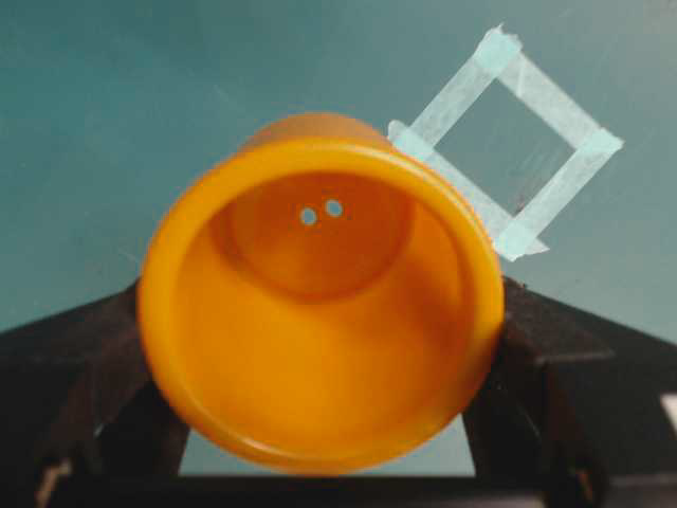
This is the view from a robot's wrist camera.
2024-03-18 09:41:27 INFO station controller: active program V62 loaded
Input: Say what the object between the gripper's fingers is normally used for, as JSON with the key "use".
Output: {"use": "holding drinks"}
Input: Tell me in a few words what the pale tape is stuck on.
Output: the blue-green surface
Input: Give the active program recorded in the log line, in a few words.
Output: V62
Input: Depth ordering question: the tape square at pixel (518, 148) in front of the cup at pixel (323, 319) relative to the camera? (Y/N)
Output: N
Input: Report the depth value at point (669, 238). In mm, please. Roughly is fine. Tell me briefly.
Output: Roughly 261 mm.
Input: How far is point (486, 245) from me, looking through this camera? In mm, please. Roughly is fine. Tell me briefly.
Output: Depth: 105 mm.
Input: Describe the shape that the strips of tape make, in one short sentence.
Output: The strips of tape form a four-sided outline, roughly a square.
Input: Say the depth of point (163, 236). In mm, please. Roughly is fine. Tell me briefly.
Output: That's 102 mm.
